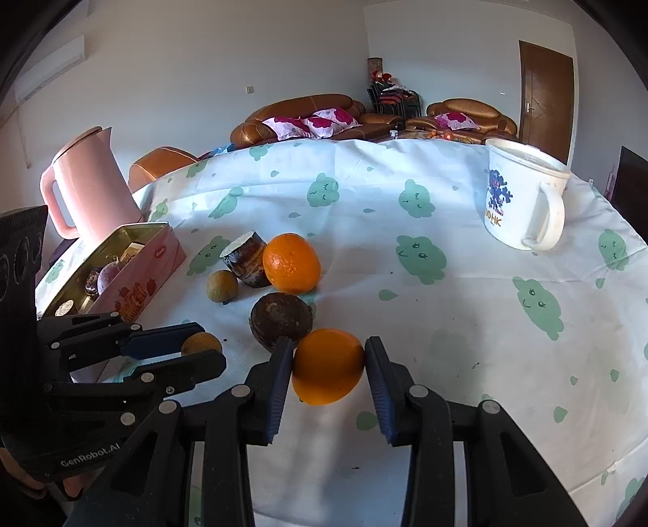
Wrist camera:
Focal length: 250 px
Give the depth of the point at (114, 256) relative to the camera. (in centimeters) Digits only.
27.1
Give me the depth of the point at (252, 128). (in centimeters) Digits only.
209.0
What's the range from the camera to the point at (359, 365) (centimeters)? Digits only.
11.2
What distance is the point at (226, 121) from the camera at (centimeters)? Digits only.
213.6
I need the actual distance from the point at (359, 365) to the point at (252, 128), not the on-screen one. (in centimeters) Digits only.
263.1
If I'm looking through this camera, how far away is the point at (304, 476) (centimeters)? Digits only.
9.7
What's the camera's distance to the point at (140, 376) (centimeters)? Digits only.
8.8
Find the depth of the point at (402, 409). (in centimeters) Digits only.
7.1
